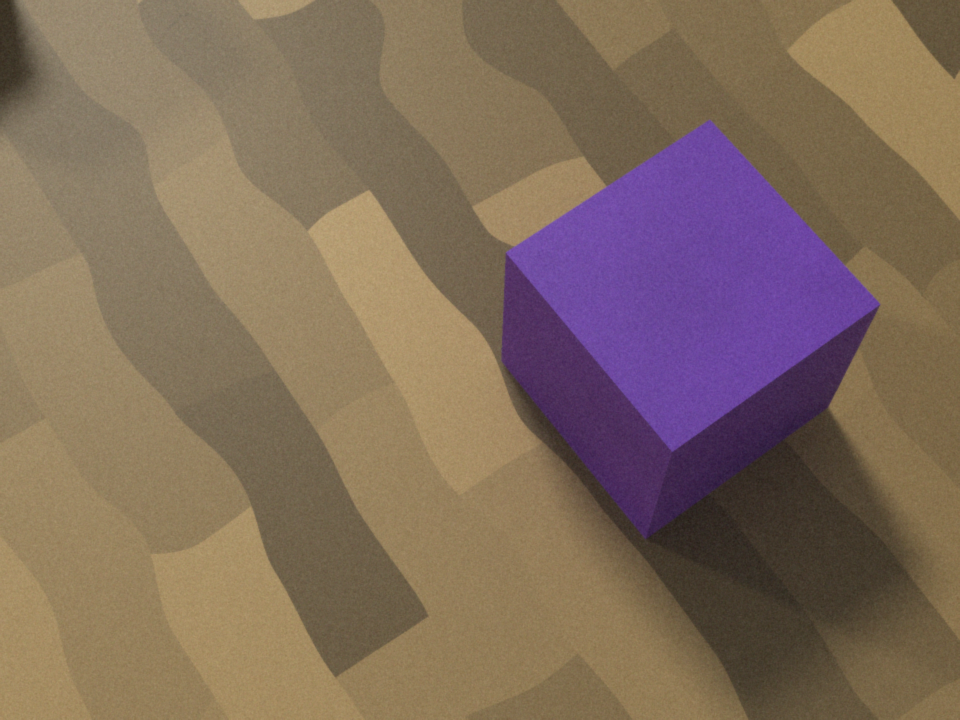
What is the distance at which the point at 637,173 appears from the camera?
1.019ft

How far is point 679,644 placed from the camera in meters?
0.323

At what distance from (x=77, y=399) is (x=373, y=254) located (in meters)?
0.069

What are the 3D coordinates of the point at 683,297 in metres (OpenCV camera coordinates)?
(0.036, -0.011, 0.300)

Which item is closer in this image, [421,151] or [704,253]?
[704,253]

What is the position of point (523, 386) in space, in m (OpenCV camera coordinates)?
(0.009, 0.005, 0.344)

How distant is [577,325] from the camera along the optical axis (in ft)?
0.977

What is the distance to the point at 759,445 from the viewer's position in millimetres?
330

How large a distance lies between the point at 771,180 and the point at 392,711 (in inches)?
5.57

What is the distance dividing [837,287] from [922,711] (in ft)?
0.275

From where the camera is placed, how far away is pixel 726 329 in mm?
298

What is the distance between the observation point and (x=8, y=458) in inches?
13.31

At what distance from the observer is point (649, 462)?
30.2 centimetres

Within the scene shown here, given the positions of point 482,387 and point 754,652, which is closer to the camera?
point 754,652

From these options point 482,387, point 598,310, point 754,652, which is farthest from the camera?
point 482,387

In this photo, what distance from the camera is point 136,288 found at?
0.354m

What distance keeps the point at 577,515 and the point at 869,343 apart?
0.073 metres
